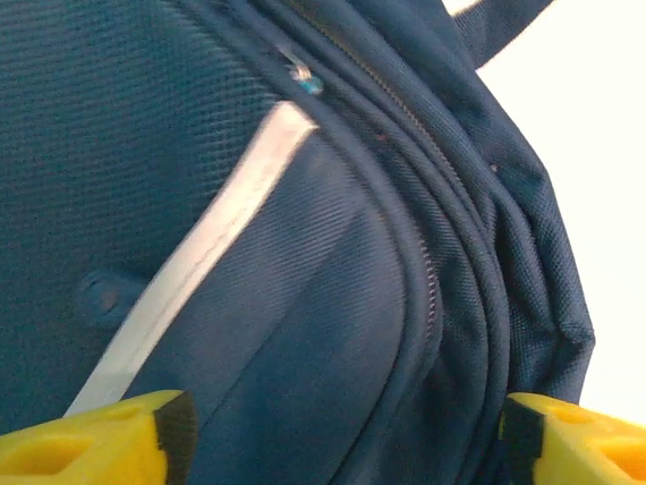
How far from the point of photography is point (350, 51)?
0.11 meters

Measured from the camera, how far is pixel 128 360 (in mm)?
104

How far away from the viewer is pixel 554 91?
0.17m

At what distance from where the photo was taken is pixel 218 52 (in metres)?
0.10

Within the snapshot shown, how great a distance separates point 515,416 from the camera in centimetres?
8.3

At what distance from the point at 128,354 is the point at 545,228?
4.18 inches

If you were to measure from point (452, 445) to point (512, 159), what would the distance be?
0.08m

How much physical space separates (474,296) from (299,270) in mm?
44

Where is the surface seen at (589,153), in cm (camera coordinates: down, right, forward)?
(-3.4, 10.2, 16.4)

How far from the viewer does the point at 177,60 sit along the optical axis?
0.10 metres

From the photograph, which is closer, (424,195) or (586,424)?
(586,424)

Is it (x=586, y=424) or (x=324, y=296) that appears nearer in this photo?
(x=586, y=424)

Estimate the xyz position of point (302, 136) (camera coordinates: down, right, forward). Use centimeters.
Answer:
(-2.4, -0.5, 10.0)

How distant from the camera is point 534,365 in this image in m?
0.11

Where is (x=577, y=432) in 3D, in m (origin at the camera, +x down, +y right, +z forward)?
(0.031, 0.041, 0.069)

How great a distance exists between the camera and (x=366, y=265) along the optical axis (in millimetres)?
104

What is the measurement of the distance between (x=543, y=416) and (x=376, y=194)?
0.06m

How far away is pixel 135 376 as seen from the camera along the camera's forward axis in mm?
104

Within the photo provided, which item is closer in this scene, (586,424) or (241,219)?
(586,424)

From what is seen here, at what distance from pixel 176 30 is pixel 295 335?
75mm
